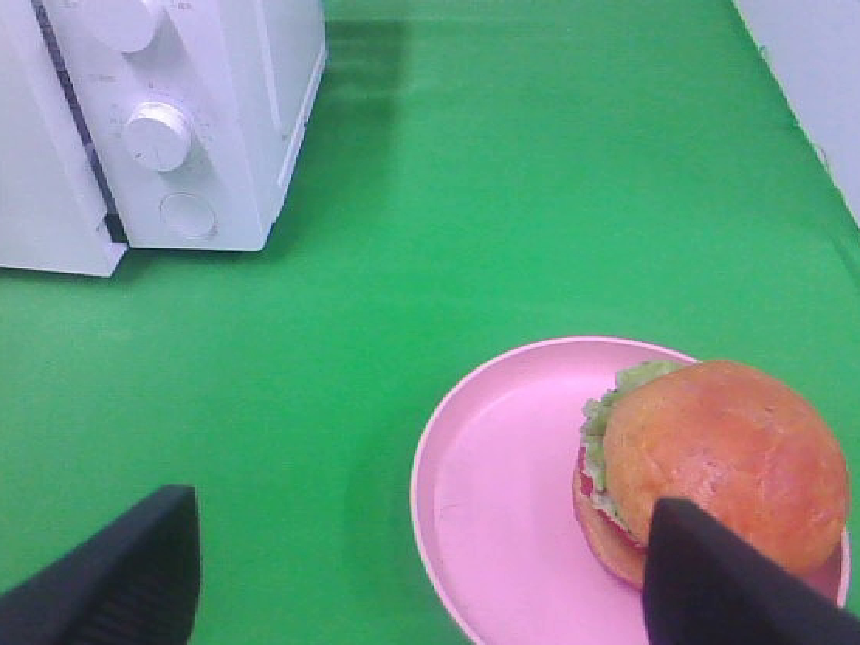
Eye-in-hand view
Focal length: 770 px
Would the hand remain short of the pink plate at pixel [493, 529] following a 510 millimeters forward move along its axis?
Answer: no
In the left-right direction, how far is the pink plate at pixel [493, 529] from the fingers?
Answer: For the fingers to line up with the pink plate at pixel [493, 529], the hand should shift 36 millimeters right.
